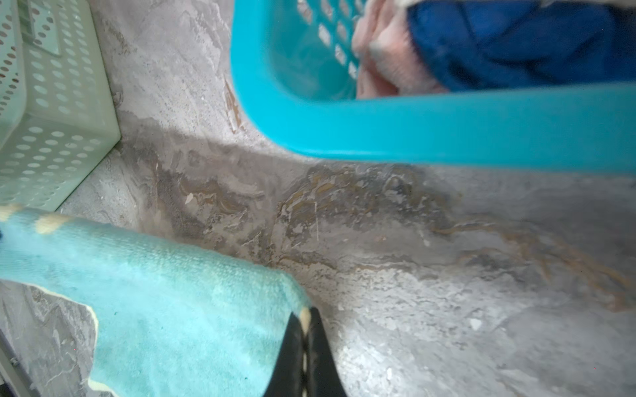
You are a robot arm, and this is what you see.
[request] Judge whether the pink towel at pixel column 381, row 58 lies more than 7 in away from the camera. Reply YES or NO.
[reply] NO
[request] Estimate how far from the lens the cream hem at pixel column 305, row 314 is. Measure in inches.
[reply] 3.4 in, roughly.
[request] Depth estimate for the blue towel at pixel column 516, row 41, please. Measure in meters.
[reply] Close to 0.086 m.
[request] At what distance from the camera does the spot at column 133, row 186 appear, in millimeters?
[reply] About 258 mm from the camera.
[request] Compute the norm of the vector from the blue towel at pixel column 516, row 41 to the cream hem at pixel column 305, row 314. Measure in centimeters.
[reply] roughly 12.9 cm
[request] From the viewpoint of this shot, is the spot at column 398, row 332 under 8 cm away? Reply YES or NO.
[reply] NO
